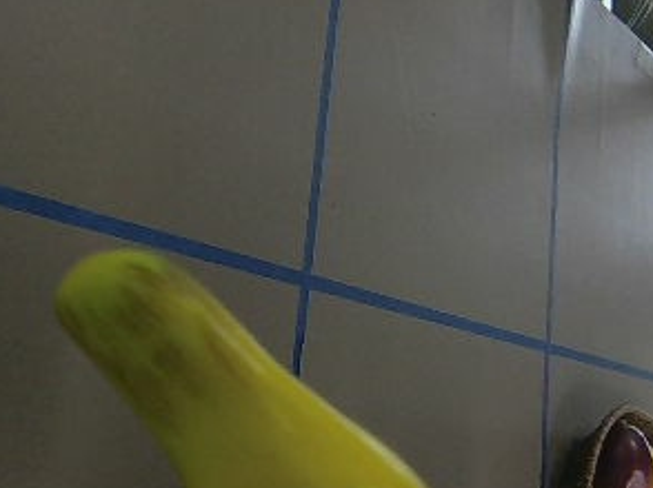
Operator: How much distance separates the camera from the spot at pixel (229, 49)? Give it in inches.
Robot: 25.5 in
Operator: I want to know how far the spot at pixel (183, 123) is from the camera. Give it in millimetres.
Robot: 612 mm
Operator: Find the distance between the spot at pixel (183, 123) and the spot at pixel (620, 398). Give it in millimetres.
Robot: 741 mm
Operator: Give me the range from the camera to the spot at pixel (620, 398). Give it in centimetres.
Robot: 118.4 cm
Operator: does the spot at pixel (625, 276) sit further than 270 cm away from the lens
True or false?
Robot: false
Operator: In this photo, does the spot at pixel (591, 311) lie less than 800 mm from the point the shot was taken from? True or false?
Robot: false
